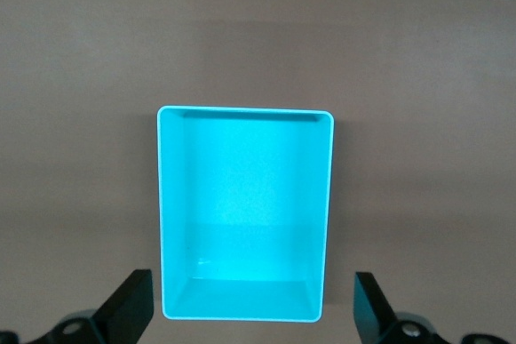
the bin at (254, 313) forward distance from tips along the gripper's pointing direction:
325 mm.
the bin at (254, 313) side-to-side offset relative to the gripper:
Left: 23 mm.
